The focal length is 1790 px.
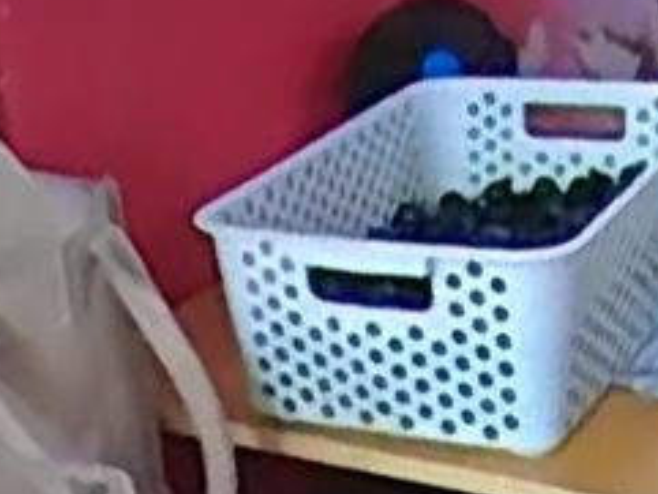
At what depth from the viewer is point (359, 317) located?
88.2 cm

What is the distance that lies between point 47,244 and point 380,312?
0.538ft

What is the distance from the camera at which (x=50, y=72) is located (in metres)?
1.132

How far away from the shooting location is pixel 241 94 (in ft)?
3.947

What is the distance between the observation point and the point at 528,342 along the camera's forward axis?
0.838 metres

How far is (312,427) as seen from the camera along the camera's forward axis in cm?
91.8

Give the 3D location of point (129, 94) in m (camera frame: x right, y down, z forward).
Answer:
(-0.131, -0.101, 1.196)

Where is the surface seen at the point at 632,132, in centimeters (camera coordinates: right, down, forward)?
(17.7, -6.7, 104.3)

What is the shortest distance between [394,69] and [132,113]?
0.177 m

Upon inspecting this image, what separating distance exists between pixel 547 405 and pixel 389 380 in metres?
0.084

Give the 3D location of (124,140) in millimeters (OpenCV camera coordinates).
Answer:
(-136, -71, 1207)

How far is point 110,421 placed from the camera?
89.2cm

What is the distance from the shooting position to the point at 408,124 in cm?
108.6

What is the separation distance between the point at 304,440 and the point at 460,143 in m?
0.263

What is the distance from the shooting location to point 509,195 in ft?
3.586

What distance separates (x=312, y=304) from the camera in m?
0.892

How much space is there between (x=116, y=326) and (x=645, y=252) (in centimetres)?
27.8

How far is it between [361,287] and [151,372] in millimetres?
123
